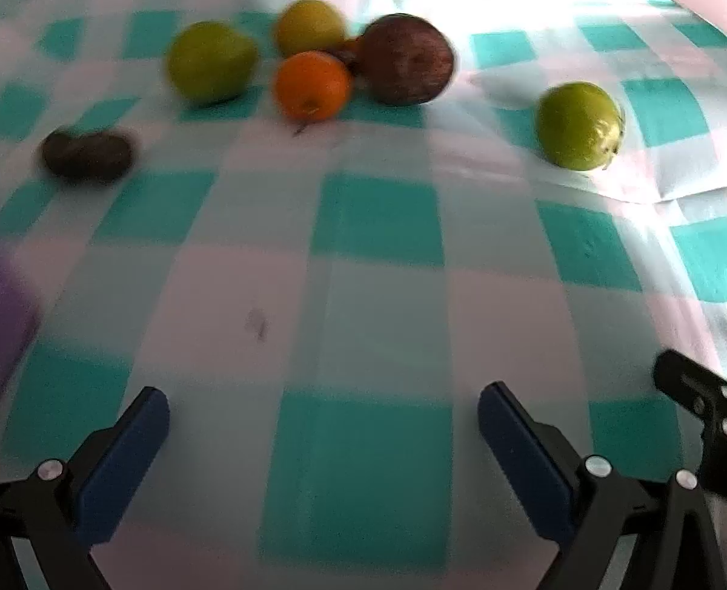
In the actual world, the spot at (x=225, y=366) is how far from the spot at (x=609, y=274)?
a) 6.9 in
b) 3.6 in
a)

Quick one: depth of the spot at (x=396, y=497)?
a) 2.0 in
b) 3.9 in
b)

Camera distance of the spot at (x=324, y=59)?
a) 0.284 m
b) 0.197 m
b)

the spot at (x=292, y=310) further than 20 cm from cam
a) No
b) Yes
a)

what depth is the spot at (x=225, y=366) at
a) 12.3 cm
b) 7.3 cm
a)

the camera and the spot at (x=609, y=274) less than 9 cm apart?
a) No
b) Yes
a)

